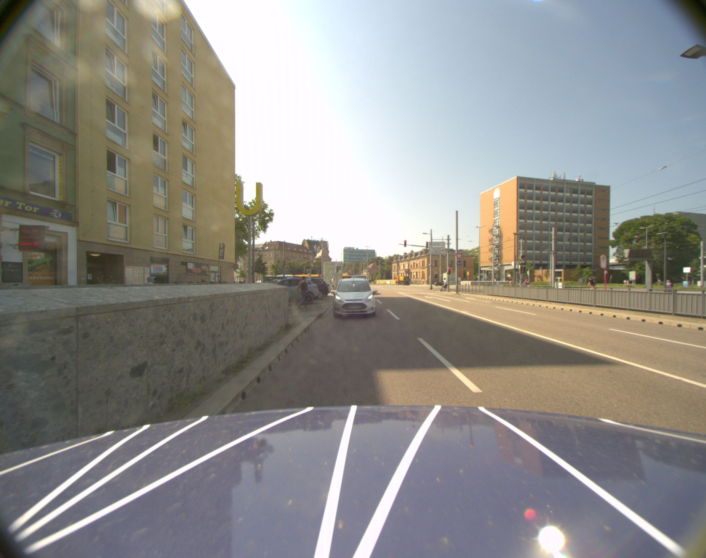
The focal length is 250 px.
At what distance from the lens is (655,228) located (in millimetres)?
64812

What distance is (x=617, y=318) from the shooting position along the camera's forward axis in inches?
394

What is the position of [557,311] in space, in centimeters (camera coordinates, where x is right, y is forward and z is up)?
(1061, 1297, -155)

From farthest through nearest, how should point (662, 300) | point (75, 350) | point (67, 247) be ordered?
point (67, 247) > point (662, 300) > point (75, 350)

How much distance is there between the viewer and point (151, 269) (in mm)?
16193

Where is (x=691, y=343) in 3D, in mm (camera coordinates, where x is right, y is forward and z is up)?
(8744, 6432, -1605)

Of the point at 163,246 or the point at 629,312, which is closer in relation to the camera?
the point at 629,312

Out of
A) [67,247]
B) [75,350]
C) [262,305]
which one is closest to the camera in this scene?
[75,350]

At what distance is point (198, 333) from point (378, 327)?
605 cm

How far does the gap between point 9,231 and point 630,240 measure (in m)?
110

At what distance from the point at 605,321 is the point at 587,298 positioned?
99.2 inches

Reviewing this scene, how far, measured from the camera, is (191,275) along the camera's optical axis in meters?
20.0

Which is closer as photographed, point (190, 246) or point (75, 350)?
point (75, 350)

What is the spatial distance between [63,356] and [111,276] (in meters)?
17.6

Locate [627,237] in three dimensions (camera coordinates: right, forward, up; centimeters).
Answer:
(7683, 6978, 1256)

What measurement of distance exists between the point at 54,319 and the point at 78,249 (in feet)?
48.6

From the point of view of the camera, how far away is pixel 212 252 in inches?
905

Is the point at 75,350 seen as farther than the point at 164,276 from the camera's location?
No

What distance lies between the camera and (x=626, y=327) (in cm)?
861

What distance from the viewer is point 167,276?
692 inches

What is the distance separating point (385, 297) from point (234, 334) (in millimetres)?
16725

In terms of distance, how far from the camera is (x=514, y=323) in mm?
8835

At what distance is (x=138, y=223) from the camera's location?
1500 cm
